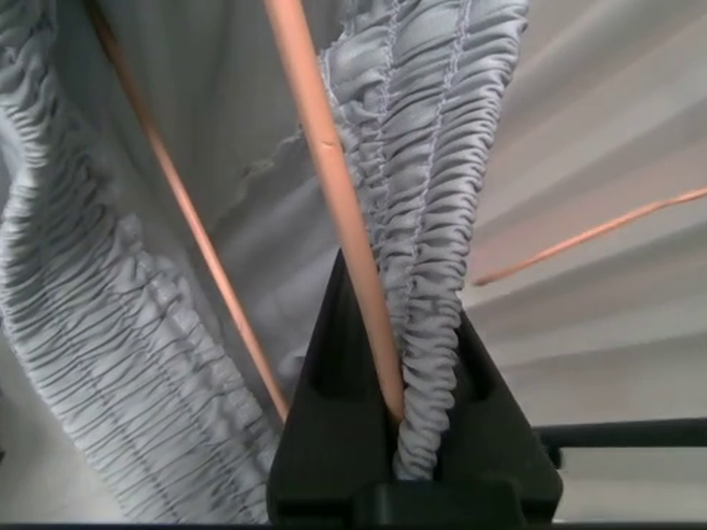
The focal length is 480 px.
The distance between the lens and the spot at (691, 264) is 89 centimeters.
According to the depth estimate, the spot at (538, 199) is 113 centimeters from the camera.
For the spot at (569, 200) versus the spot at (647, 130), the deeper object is the spot at (569, 200).
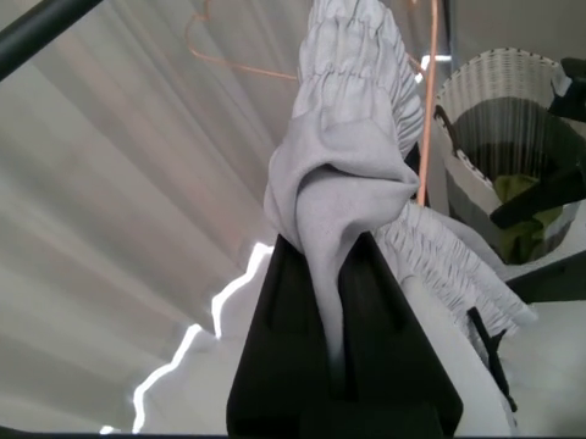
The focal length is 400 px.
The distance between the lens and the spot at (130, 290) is 120 centimeters.
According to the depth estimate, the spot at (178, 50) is 104 centimeters from the camera.
